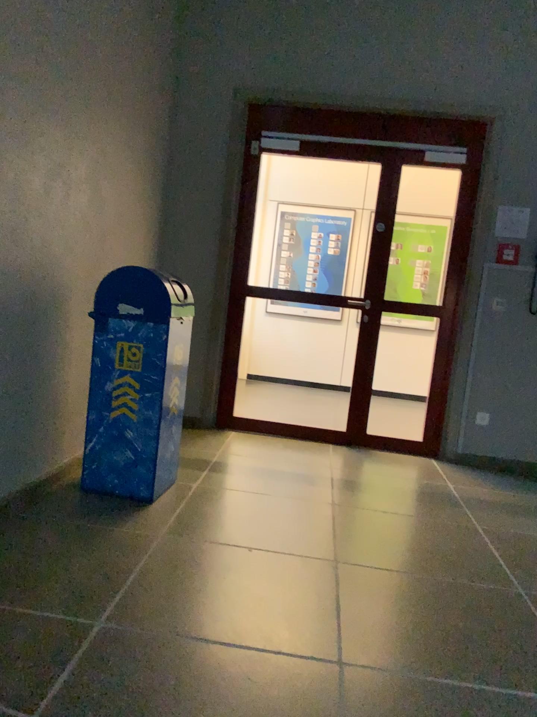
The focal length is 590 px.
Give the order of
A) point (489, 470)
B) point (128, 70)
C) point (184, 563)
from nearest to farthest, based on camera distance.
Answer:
1. point (184, 563)
2. point (128, 70)
3. point (489, 470)

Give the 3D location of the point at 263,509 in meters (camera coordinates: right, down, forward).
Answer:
(-0.02, 0.76, 2.85)

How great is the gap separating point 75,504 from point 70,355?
762 mm

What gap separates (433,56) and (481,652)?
3736 millimetres

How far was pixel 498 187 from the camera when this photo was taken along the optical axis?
4.11 meters

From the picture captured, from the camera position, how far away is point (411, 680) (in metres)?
1.67

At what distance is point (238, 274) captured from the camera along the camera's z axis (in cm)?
437

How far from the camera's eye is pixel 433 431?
14.1 feet

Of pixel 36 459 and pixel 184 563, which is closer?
pixel 184 563

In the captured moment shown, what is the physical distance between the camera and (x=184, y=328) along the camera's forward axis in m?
2.78

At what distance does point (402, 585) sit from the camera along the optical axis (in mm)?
2246

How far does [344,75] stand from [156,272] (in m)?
1.90

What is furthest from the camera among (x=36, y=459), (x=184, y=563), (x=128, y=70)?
(x=128, y=70)

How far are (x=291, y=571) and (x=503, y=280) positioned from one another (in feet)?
9.17

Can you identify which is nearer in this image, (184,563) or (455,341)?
(184,563)

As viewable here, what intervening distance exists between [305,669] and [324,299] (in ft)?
9.98

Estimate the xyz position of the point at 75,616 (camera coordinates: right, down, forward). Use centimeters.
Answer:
(-58, 80, 179)

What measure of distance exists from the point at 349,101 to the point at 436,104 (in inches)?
23.6

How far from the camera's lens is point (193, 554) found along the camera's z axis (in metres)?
2.29

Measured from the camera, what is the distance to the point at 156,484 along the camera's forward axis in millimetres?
2830

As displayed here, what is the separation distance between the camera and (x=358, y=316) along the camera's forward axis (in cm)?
435

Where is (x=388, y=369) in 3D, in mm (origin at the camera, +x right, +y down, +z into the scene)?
(896, 141, 4391)
